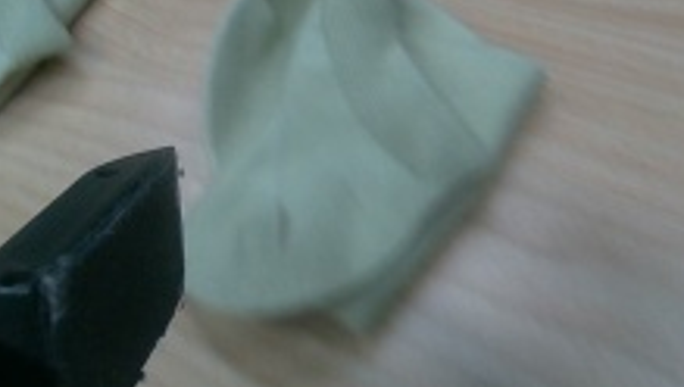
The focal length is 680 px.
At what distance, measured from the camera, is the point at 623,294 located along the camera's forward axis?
145 millimetres

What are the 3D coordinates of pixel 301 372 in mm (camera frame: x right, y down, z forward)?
(-8, 38, 146)

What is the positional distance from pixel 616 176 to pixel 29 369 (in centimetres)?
13.4

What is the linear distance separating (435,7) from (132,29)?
3.61 inches

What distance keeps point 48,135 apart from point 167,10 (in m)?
0.052

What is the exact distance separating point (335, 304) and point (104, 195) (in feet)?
0.227

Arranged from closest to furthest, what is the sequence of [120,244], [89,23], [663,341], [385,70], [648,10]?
[120,244] → [663,341] → [385,70] → [648,10] → [89,23]

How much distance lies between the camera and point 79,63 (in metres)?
0.201

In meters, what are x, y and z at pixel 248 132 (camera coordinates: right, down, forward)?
(-0.023, -0.016, 0.172)

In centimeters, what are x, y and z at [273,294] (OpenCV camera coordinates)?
(-1.4, 2.1, 14.5)

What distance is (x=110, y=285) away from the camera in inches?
3.08

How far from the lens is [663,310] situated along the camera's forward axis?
0.142m

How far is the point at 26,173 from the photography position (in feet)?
0.600

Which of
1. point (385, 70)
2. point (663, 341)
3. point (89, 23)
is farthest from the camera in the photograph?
point (89, 23)

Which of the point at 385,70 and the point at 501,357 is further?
the point at 385,70

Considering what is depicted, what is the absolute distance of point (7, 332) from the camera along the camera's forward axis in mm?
66

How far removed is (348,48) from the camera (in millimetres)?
165

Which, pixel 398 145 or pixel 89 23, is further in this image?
pixel 89 23

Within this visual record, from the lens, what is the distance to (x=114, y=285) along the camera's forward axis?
7.9 centimetres

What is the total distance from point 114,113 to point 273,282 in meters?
0.077

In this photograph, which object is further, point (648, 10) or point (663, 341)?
point (648, 10)

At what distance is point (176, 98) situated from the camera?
190 mm
